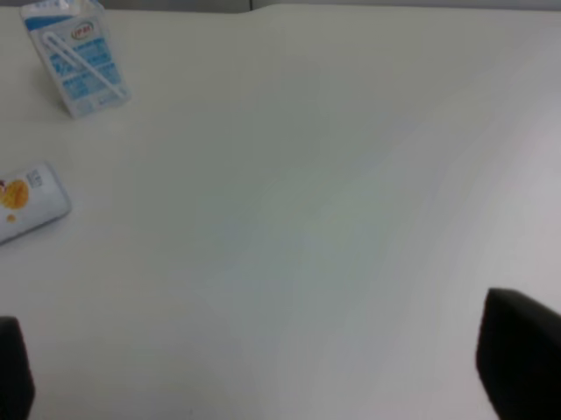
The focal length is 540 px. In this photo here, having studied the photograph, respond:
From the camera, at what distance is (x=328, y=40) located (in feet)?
1.91

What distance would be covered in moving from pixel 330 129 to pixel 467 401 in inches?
10.46

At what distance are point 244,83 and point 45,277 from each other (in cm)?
26.6

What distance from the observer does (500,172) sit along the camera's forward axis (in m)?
0.47

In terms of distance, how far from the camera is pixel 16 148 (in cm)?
50.7

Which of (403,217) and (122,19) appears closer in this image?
(403,217)

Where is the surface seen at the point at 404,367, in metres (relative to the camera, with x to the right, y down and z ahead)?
(0.082, 0.102, 0.375)

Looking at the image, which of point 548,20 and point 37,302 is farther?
point 548,20

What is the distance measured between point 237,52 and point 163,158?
0.529ft

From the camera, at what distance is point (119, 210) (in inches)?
18.16

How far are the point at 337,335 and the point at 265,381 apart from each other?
0.199ft

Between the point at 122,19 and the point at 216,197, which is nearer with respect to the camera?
the point at 216,197

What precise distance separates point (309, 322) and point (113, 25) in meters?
0.42

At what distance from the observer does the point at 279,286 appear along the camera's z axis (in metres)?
0.41

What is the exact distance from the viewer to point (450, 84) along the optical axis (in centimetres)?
53.7

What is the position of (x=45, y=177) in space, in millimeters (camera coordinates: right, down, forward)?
(-191, -35, 431)

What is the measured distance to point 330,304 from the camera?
1.325 feet

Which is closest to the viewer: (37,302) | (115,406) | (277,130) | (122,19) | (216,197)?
(115,406)

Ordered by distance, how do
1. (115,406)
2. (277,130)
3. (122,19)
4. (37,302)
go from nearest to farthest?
(115,406)
(37,302)
(277,130)
(122,19)

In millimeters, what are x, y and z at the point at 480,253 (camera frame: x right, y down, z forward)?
(153, 25, 425)

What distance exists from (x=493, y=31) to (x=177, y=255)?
413 mm

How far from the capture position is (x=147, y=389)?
37.2cm

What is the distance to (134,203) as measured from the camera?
46.4cm
